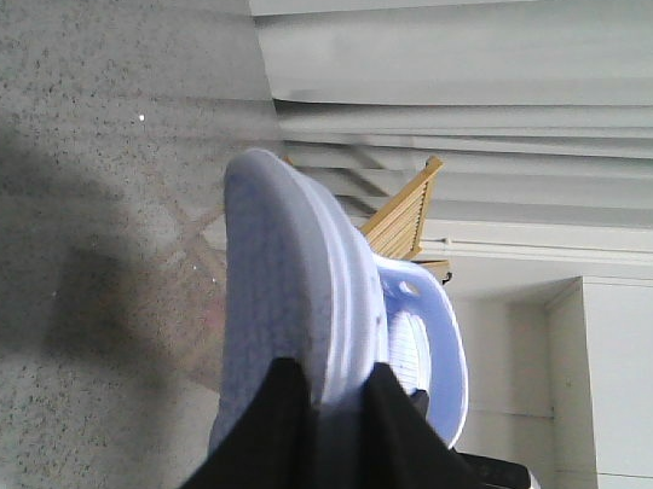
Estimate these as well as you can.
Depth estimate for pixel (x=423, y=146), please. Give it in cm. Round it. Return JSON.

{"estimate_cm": 106}

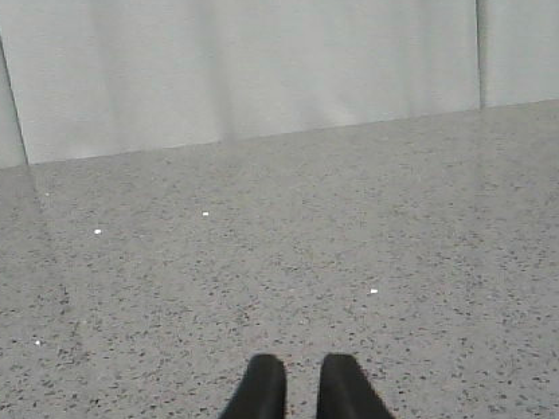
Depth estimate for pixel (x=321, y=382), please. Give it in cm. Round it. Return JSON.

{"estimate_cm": 10}

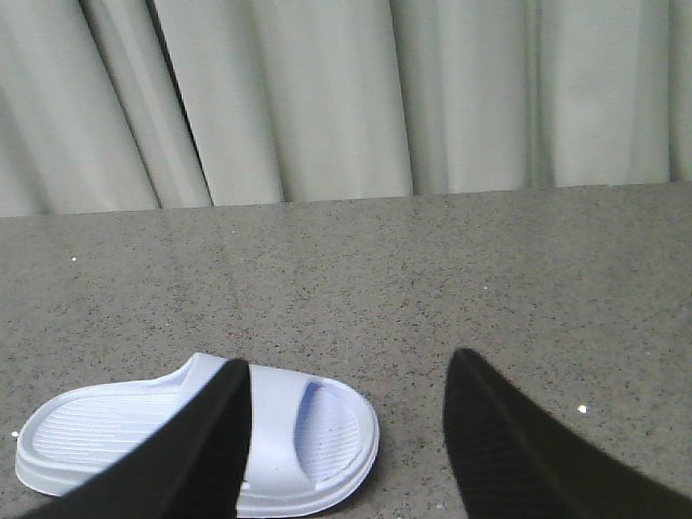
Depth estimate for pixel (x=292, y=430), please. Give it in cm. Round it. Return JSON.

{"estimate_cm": 32}

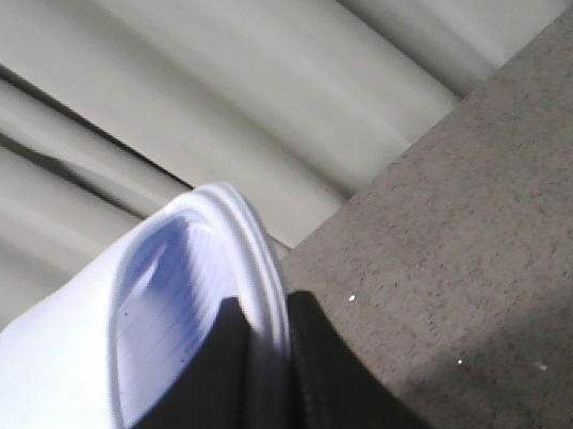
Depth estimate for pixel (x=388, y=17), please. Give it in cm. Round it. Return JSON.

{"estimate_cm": 51}

